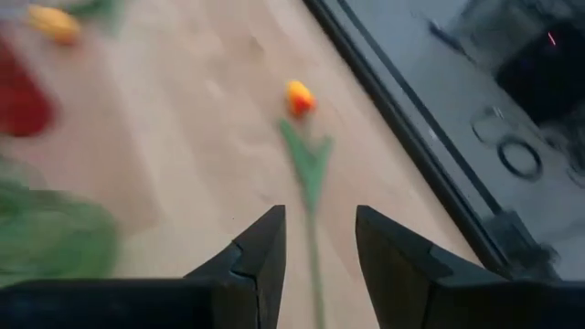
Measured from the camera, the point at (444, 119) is 180.6 cm away.
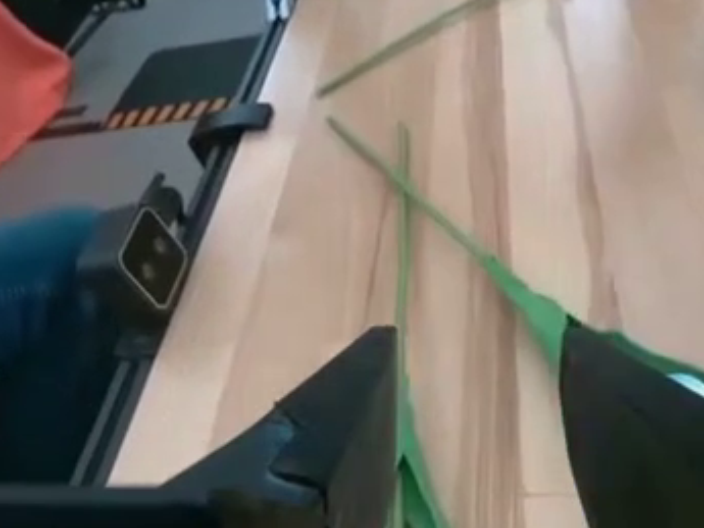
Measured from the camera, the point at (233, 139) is 47.0 cm away.
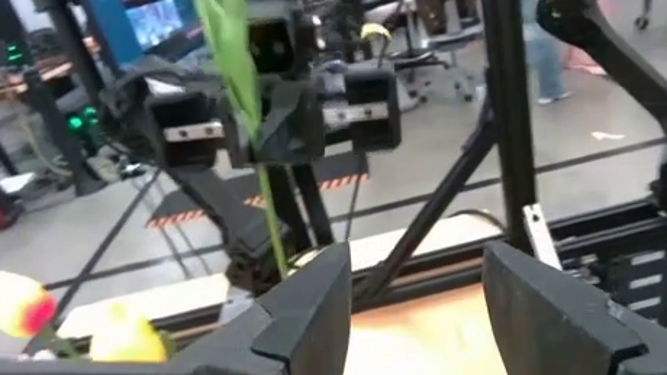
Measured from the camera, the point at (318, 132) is 35.2 cm away.
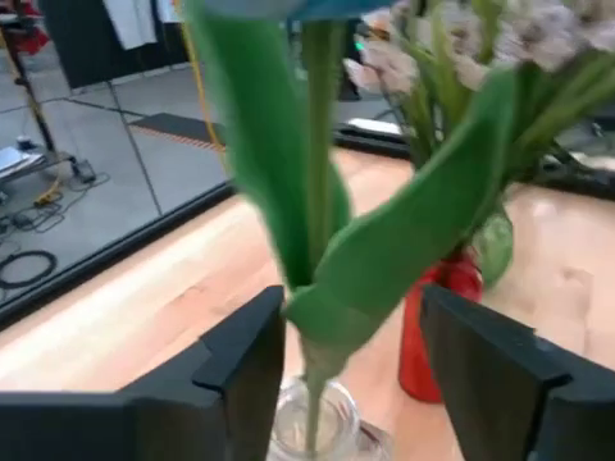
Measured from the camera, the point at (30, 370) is 38.1 cm away.
